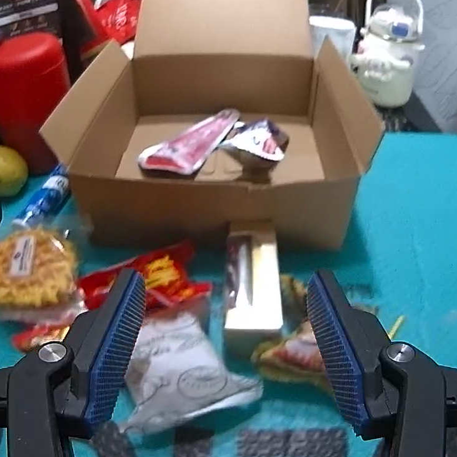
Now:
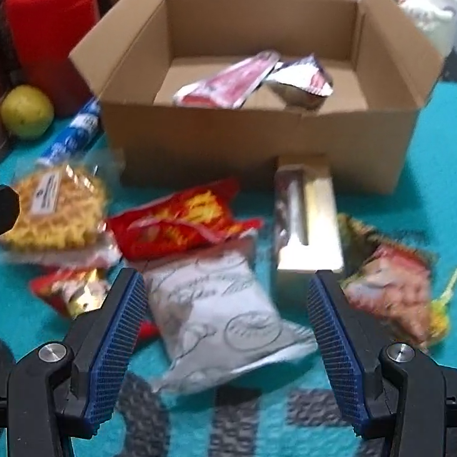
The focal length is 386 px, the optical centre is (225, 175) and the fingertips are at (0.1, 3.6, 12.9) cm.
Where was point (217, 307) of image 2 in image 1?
[171, 362]
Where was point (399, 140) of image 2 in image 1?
[343, 203]
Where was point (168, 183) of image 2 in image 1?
[131, 246]
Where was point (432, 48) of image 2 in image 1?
[377, 112]
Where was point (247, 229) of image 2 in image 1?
[199, 292]
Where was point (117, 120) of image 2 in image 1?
[84, 189]
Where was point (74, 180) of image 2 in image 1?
[48, 243]
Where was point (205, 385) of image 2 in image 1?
[164, 426]
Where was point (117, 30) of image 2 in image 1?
[86, 97]
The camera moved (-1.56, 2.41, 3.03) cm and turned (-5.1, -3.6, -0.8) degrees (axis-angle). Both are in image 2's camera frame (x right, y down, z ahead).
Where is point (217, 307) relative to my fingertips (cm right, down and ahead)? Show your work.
Match in image 1: (171, 362)
Lens distortion: too large to triangulate
Estimated depth: about 18.3 cm
Right of the camera: about -0.4 cm
Down from the camera: about 6.5 cm
Offset = (right, down, depth) - fingertips = (-0.4, 6.5, 18.3) - (0.1, 3.6, 12.9) = (-0.5, 2.9, 5.4) cm
Between the fingers? no
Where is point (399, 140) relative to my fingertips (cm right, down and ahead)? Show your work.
Match in image 1: (343, 203)
Lens distortion: too large to triangulate
Estimated depth: about 26.3 cm
Right of the camera: about 12.8 cm
Down from the camera: about -2.6 cm
Offset = (right, down, depth) - fingertips = (12.8, -2.6, 26.3) - (0.1, 3.6, 12.9) = (12.7, -6.2, 13.4) cm
Between the fingers? no
